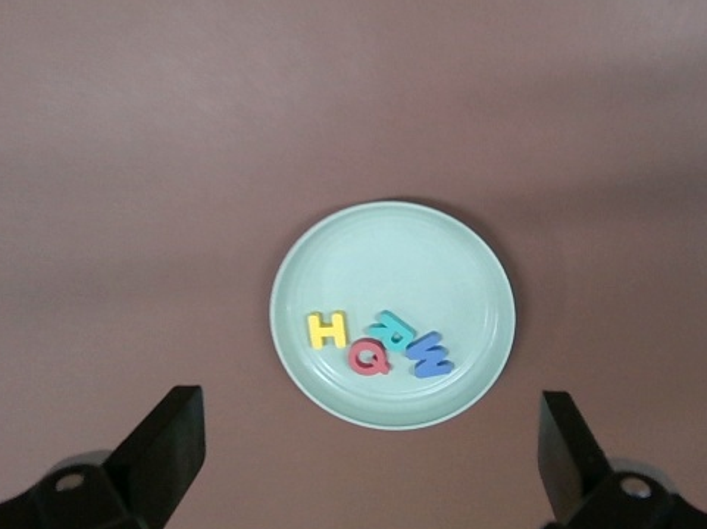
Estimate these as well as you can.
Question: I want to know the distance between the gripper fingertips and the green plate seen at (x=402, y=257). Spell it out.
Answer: Thirty-one centimetres

